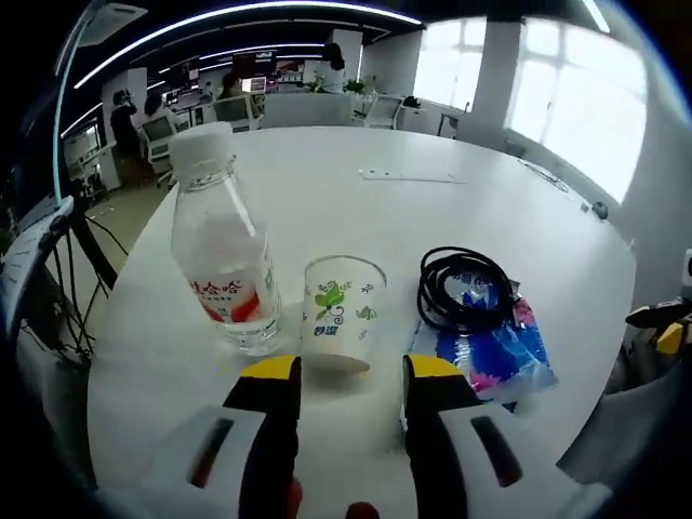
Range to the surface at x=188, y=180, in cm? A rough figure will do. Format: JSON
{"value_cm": 8}

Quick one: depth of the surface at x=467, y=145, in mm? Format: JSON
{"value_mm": 1026}

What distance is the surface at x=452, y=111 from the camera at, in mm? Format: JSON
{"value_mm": 2825}

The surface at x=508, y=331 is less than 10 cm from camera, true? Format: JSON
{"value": false}

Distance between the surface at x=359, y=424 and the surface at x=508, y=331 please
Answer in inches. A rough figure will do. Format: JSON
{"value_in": 6}

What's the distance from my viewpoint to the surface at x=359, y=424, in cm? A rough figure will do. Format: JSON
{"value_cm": 14}

